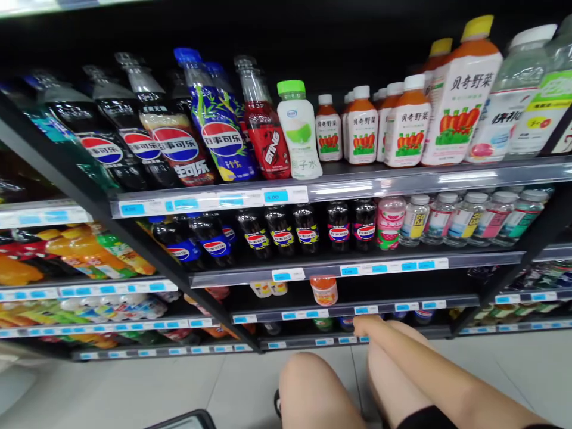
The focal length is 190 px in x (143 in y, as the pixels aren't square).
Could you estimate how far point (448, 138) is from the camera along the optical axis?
0.274m

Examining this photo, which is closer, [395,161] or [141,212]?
[395,161]

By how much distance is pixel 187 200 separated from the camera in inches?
14.68

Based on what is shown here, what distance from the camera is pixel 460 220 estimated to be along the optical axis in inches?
15.58

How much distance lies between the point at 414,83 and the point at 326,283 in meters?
0.638

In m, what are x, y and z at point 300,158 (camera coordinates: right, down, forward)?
(0.026, -0.128, 0.326)

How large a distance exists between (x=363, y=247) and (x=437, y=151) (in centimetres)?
33.5

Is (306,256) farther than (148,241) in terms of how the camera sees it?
Yes

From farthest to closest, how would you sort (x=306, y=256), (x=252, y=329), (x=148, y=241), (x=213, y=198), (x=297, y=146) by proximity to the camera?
(x=252, y=329) → (x=306, y=256) → (x=148, y=241) → (x=213, y=198) → (x=297, y=146)

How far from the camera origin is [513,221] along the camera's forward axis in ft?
1.190

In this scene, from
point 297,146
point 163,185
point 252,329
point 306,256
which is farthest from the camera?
point 252,329

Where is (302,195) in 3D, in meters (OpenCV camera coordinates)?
(0.031, -0.043, 0.330)

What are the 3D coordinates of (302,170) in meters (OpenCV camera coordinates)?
(0.031, -0.103, 0.335)

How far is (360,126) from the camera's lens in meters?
0.348

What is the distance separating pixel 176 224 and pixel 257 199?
0.895 ft

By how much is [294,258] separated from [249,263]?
0.412 feet

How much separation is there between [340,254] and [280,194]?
312mm

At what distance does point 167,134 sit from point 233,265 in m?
0.428

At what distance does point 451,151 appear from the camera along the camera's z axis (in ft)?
0.935

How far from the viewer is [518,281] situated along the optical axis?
50.3 centimetres

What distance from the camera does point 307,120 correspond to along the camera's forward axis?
0.289 meters

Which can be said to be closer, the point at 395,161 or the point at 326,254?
the point at 395,161

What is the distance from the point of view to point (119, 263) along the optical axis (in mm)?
581
